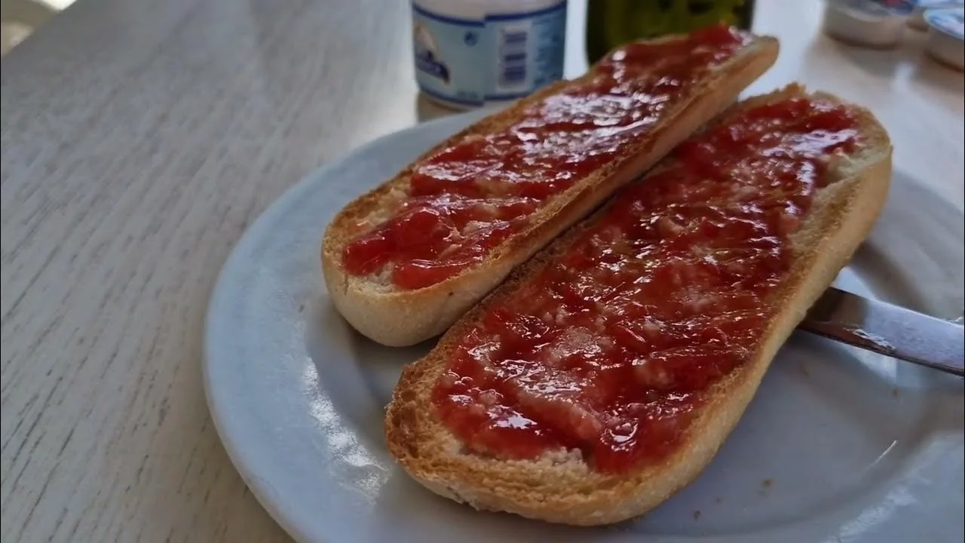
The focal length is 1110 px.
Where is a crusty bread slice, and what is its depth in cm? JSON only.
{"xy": [709, 425], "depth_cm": 26.6}
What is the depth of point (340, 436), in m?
0.276
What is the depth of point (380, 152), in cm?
38.2
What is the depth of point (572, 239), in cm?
32.5
